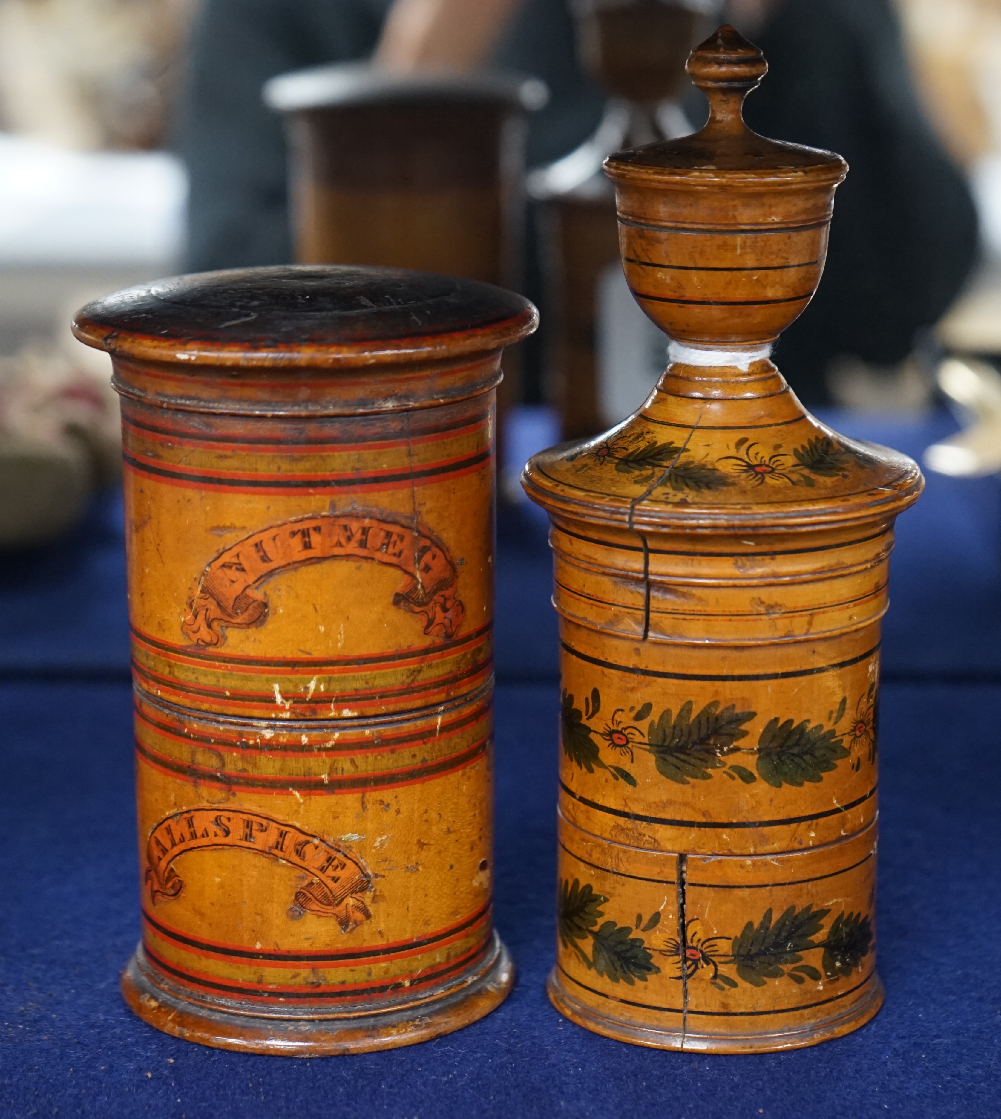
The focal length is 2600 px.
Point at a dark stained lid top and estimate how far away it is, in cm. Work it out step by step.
Pixel: (304, 319)
Edge pixels: (73, 326), (536, 316)
Apparent size = √((536 - 73)² + (326 - 316)²) = 463 px
Actual size ≈ 9.5 cm
Distance from the camera = focal length · actual size / apparent size = 2600 · 9.5 / 463 = 53.3 cm
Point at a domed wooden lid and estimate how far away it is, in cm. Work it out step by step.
Pixel: (725, 331)
Edge pixels: (720, 528), (725, 27)
Apparent size = √((725 - 720)² + (528 - 27)²) = 501 px
Actual size ≈ 10.3 cm
Distance from the camera = focal length · actual size / apparent size = 2600 · 10.3 / 501 = 53.5 cm
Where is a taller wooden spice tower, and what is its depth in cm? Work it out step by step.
Pixel: (720, 622)
Edge pixels: (712, 1045), (728, 27)
Apparent size = √((728 - 712)² + (1045 - 27)²) = 1018 px
Actual size ≈ 21.3 cm
Distance from the camera = focal length · actual size / apparent size = 2600 · 21.3 / 1018 = 54.4 cm
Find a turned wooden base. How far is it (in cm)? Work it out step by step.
Pixel: (313, 1027)
Edge pixels: (142, 1017), (504, 997)
Apparent size = √((504 - 142)² + (1017 - 997)²) = 363 px
Actual size ≈ 7.9 cm
Distance from the camera = focal length · actual size / apparent size = 2600 · 7.9 / 363 = 56.6 cm
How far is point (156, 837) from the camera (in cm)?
56.7
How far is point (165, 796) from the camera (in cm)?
56.2
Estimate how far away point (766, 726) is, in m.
0.541
